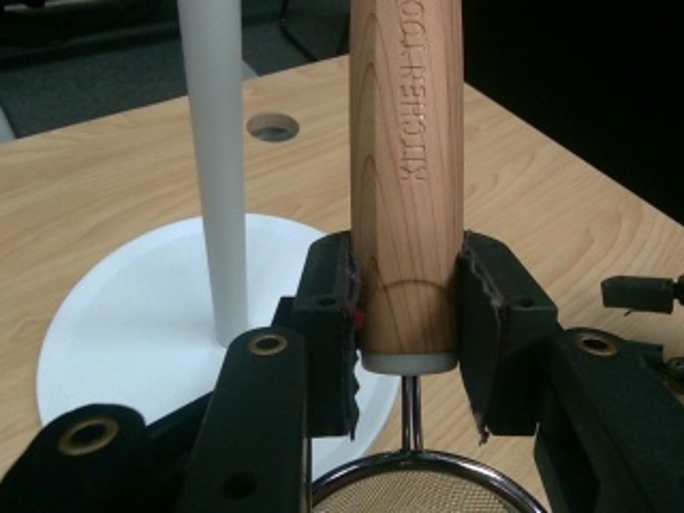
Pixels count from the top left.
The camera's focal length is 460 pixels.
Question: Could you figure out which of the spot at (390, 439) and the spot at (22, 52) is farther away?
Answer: the spot at (22, 52)

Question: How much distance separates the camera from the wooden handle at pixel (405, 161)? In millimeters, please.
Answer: about 97 mm

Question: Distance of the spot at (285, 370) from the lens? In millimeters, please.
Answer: about 67 mm

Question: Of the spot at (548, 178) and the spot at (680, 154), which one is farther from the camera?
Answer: the spot at (680, 154)

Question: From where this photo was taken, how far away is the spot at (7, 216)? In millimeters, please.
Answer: about 333 mm

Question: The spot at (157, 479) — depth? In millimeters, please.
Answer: about 64 mm

